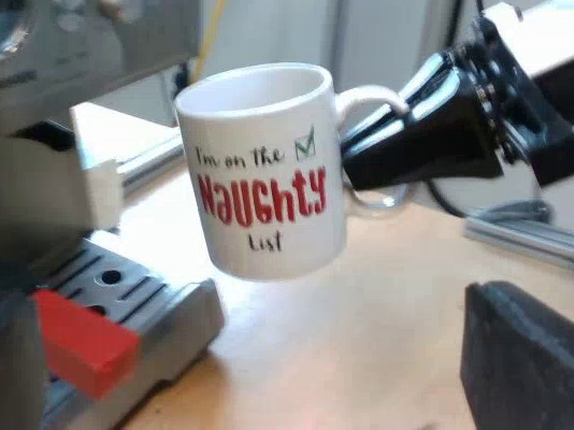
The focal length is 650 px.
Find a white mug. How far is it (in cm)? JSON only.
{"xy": [259, 126], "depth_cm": 29.8}
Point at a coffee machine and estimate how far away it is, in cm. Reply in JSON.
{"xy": [25, 15], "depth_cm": 28.5}
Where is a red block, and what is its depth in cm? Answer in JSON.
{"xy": [92, 352], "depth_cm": 22.1}
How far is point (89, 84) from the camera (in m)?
0.33
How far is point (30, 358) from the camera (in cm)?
11.4
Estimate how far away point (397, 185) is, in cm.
33.8
